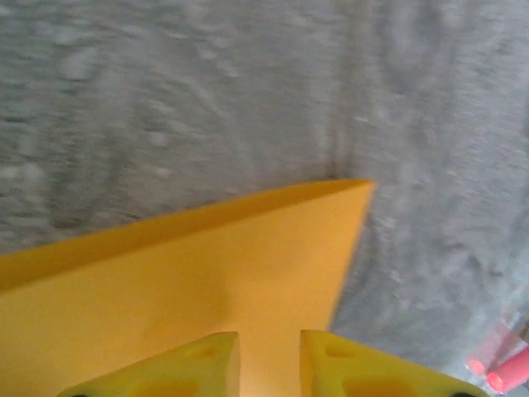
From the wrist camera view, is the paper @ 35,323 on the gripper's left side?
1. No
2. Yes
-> 2. Yes
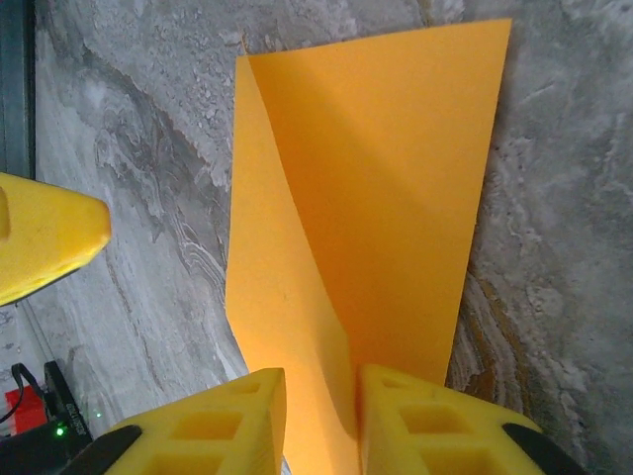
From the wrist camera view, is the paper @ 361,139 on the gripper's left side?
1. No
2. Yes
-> 1. No
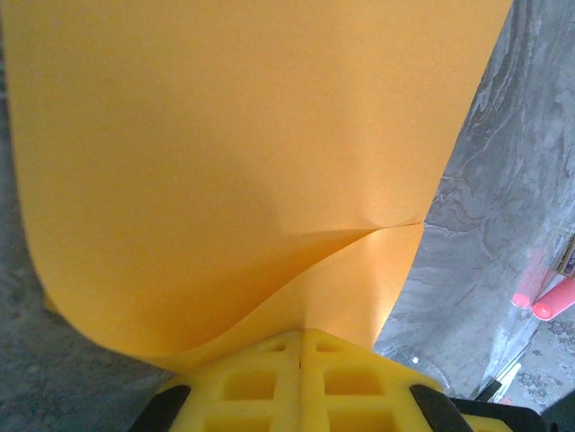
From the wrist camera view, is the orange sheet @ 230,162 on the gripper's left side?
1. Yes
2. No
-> 1. Yes
